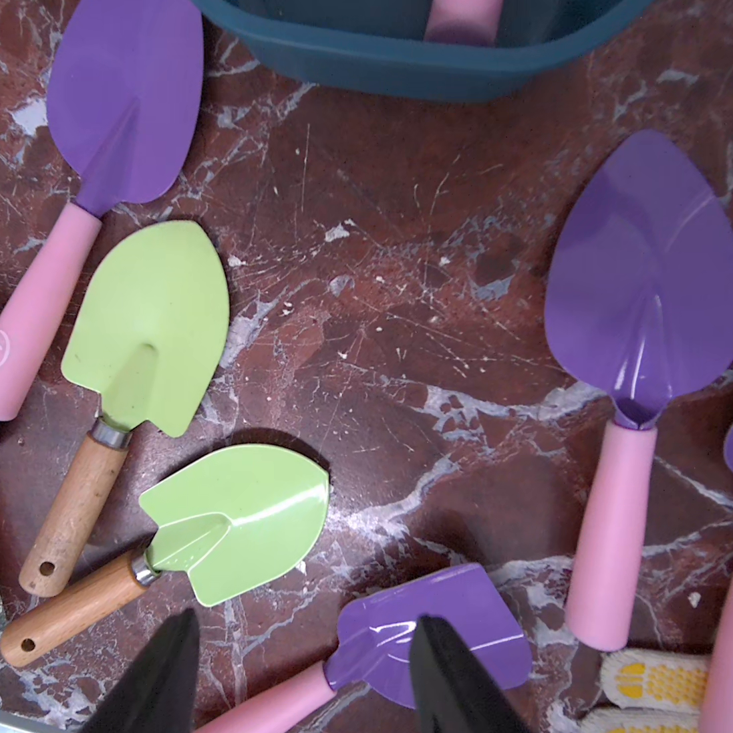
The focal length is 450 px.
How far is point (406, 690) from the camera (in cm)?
24.1
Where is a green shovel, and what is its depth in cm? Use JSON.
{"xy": [238, 510], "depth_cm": 24.3}
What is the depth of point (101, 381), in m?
0.235
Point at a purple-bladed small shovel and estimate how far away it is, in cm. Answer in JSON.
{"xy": [123, 100], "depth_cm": 20.7}
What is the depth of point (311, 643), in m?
0.255
